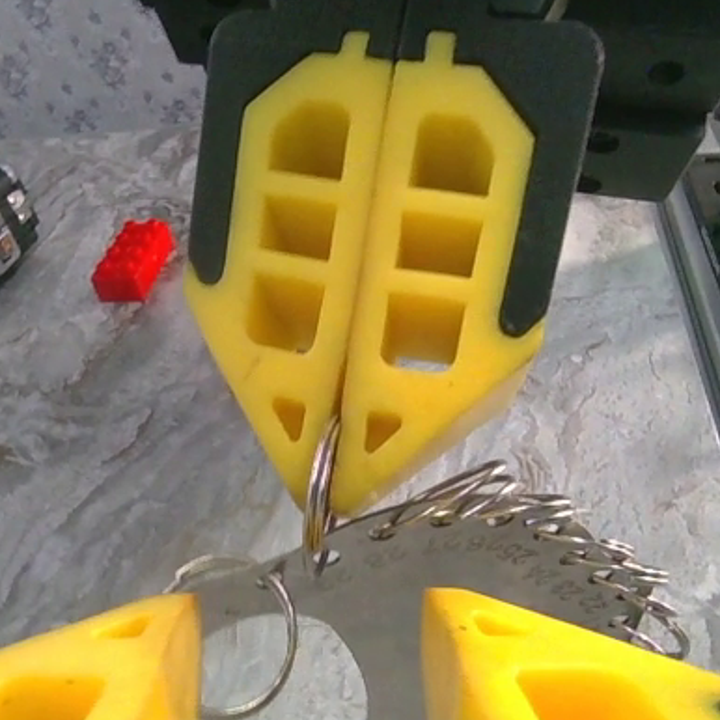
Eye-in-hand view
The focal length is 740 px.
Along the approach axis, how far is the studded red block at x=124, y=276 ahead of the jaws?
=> Still 36.5 centimeters.
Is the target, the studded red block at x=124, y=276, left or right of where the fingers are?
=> Left for the studded red block at x=124, y=276.
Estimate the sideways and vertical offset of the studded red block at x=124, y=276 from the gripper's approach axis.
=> Move the gripper 11.3 centimeters left and 8.0 centimeters down.
